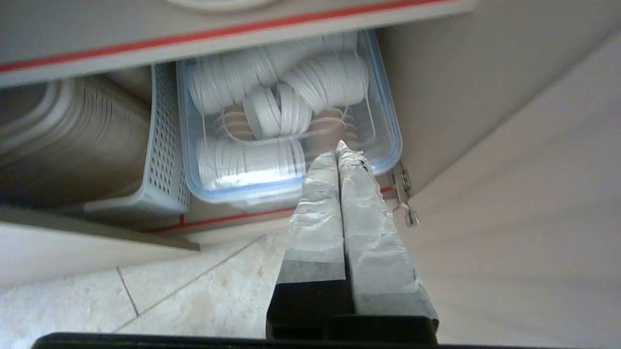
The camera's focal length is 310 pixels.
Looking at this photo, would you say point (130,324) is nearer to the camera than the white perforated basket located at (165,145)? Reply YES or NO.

NO

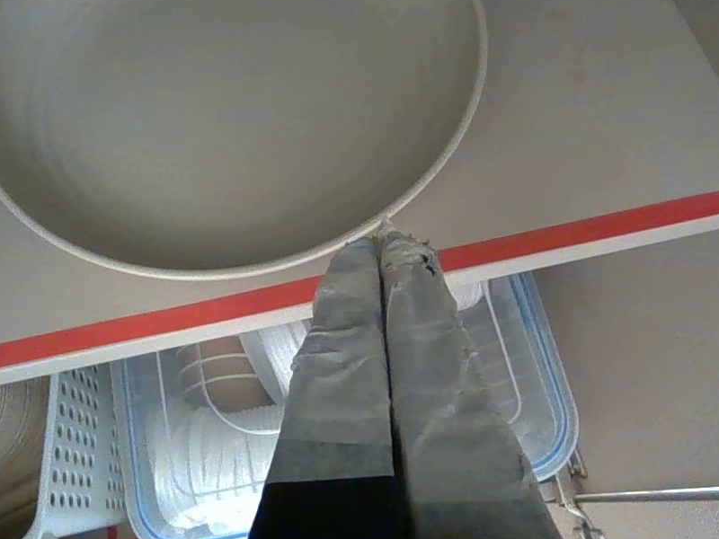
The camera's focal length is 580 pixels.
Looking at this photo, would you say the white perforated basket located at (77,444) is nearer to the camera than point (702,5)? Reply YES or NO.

NO

